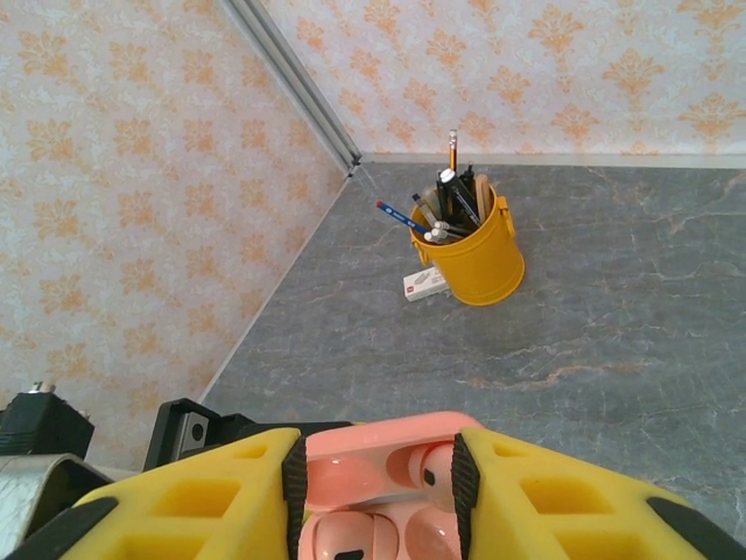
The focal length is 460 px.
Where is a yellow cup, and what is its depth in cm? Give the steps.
Location: (483, 267)
Edge pixels: (441, 273), (514, 232)
Span in the image = √((514 - 441)² + (273 - 232)²) = 84 px
Physical span ≈ 8.7 cm
Depth = focal length · physical span / span in the image = 460 · 8.7 / 84 = 47.6 cm
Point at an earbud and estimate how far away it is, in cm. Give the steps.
Location: (347, 536)
Edge pixels: (315, 535), (398, 535)
Span in the image = 398 - 315 = 83 px
Physical span ≈ 2.2 cm
Depth = focal length · physical span / span in the image = 460 · 2.2 / 83 = 12.2 cm
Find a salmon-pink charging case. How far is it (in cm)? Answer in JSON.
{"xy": [379, 498], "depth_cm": 12.3}
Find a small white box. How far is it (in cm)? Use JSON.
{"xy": [421, 285], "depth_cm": 56.8}
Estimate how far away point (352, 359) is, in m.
0.573
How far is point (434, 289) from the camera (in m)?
0.563
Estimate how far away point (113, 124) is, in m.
0.589
